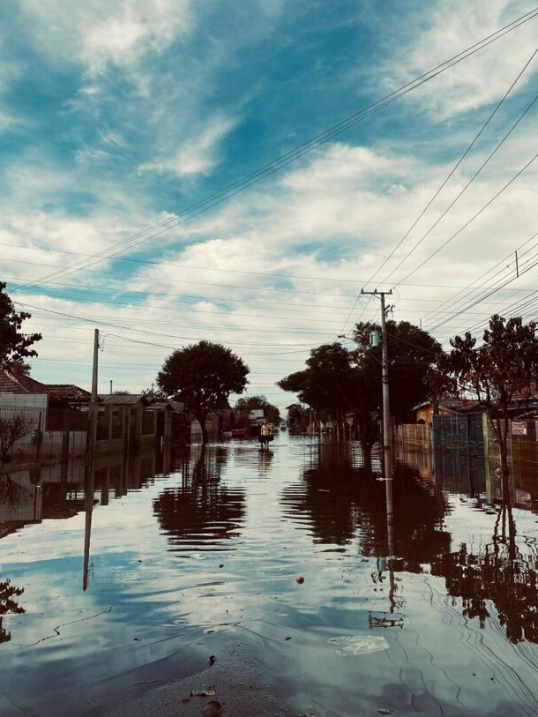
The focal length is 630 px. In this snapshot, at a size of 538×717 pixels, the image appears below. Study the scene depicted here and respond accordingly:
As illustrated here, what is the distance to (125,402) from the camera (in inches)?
2028

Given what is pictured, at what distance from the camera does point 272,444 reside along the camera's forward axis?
53701 mm

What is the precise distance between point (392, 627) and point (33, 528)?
790 centimetres

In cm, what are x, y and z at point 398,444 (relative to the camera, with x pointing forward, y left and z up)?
(5372, -1103, -731)

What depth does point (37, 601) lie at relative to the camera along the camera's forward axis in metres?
6.69

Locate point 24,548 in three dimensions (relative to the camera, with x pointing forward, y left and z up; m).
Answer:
(9.72, 3.75, -2.90)

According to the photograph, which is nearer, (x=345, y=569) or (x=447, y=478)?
(x=345, y=569)

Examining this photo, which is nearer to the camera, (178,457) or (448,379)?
(448,379)

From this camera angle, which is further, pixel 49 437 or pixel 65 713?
pixel 49 437

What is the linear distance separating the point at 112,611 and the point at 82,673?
1.61 meters

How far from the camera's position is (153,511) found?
13.7m

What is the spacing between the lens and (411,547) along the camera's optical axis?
9.62 meters

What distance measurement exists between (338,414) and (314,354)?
23715mm

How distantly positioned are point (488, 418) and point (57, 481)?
2007 centimetres

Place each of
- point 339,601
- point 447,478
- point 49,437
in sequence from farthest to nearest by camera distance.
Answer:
point 49,437 > point 447,478 > point 339,601

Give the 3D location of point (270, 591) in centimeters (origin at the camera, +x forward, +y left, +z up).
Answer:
(711, -2, -261)

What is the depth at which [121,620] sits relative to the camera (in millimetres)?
6001

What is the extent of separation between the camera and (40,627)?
228 inches

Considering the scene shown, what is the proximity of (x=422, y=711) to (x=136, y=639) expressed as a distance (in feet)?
8.32

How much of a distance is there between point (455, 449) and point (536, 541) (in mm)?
28913

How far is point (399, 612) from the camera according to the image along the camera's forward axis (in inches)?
245

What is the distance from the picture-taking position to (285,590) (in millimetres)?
7143

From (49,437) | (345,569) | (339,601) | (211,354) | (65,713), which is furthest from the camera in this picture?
(211,354)
